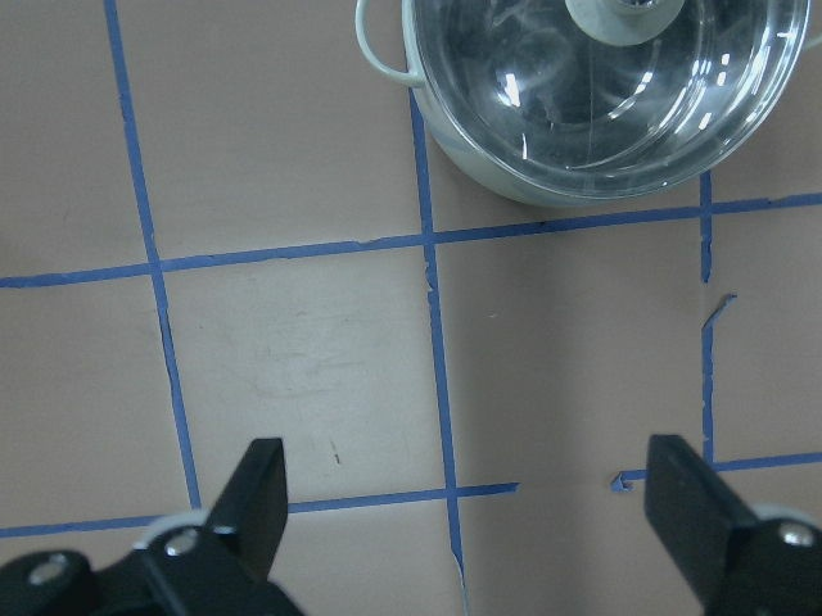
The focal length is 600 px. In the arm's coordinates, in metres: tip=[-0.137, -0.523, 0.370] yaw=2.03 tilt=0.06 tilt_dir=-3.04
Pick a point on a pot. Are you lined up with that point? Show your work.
Pot: pixel (560, 102)
Where the gripper would land: (435, 287)
Offset right in the image ≈ 0.096 m
Offset up in the image ≈ 0.146 m
Image right, in the arm's axes = (cos(yaw), sin(yaw)) = (cos(2.03), sin(2.03)) = (-0.443, 0.896)
Image up, in the arm's axes = (-sin(yaw), cos(yaw)) = (-0.896, -0.443)
Move = offset right × image right + offset up × image up = 0.096 × (-0.443, 0.896) + 0.146 × (-0.896, -0.443) = (-0.173, 0.021) m
Target = tip + move = (-0.137, -0.523) + (-0.173, 0.021) = (-0.310, -0.502) m
Distance to move = √((-0.173)² + 0.021²) = 0.174 m
Lined up (within 0.02 m)? 0.174 ≥ 0.02, so no
